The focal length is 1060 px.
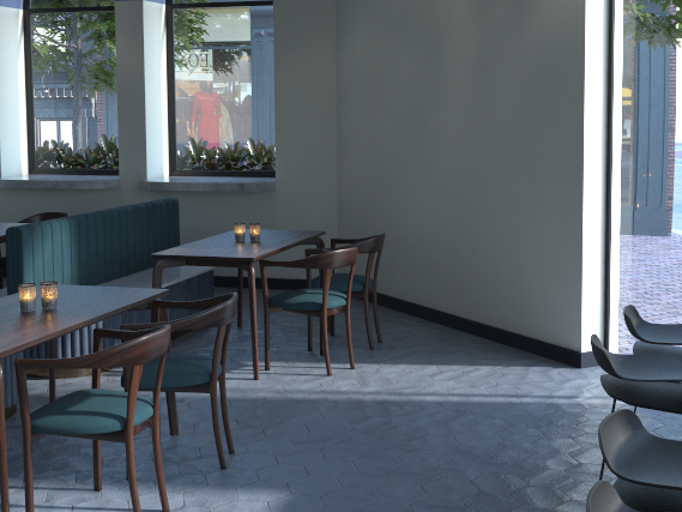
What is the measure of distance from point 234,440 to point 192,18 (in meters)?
5.92

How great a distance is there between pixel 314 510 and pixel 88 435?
978mm

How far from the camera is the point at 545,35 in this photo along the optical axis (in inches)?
270

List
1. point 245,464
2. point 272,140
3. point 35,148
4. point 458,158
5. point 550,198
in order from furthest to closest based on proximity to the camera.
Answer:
1. point 35,148
2. point 272,140
3. point 458,158
4. point 550,198
5. point 245,464

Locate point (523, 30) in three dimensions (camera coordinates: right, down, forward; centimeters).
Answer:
(122, -151, 705)

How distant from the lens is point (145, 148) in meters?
10.1

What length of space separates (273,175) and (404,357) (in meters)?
3.60

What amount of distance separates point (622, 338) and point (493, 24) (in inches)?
92.0

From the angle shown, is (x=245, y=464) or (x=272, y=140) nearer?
(x=245, y=464)

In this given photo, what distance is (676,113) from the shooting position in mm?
6185

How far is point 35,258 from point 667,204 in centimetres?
389

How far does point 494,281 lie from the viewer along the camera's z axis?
757 centimetres

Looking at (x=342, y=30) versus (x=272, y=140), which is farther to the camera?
(x=272, y=140)

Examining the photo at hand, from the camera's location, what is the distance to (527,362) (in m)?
6.96

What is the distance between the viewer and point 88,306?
498 centimetres

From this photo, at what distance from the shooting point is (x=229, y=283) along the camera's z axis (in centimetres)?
999

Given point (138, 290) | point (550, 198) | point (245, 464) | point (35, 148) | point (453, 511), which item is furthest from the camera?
point (35, 148)

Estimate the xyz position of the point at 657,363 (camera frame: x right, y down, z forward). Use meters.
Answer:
(1.13, 0.39, 3.80)

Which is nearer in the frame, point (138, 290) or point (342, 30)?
point (138, 290)

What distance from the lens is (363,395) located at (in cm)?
624

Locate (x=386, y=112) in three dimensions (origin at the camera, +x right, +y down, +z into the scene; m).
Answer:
(0.38, -1.19, 8.72)

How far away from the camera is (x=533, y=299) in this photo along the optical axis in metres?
7.18

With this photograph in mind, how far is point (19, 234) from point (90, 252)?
822mm
